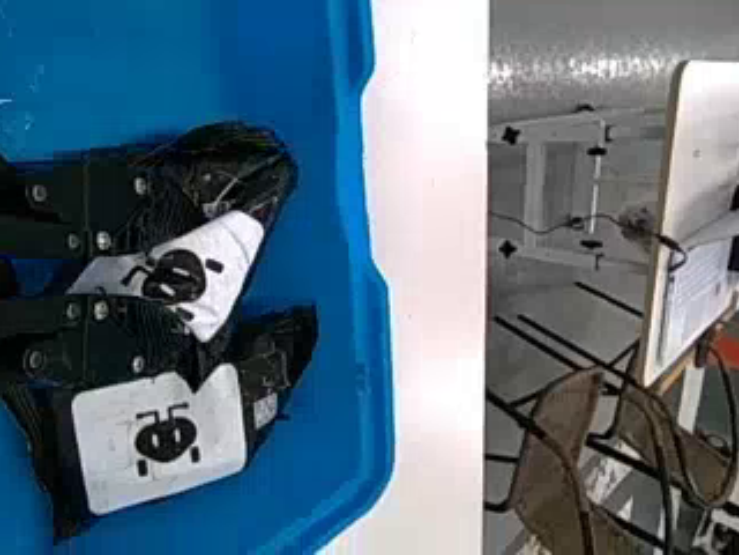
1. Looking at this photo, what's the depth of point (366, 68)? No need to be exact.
~19 cm
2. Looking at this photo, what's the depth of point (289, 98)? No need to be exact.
~21 cm
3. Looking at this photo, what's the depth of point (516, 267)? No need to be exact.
~201 cm
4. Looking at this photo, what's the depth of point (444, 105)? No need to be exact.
~34 cm
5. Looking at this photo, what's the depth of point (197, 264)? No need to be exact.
~18 cm
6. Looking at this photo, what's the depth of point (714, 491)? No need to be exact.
~181 cm
